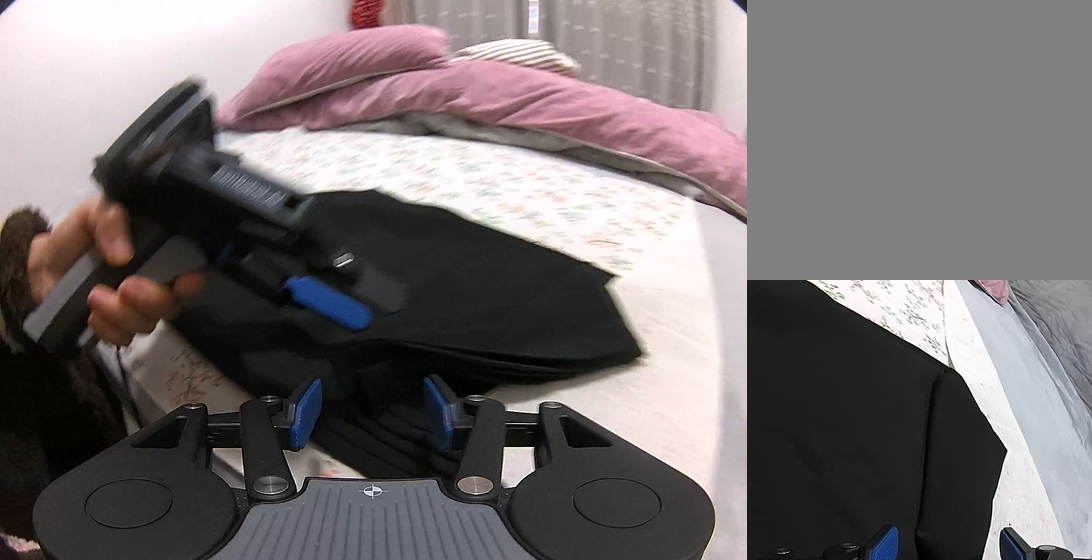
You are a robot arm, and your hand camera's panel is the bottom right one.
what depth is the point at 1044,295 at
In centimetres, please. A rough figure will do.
The depth is 105 cm.

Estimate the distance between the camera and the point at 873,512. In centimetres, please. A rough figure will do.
Approximately 17 cm.

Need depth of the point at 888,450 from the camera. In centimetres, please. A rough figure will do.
20 cm from the camera.

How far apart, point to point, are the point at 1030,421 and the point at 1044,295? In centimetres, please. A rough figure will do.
Approximately 73 cm.

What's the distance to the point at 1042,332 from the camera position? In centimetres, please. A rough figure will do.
Close to 101 cm.

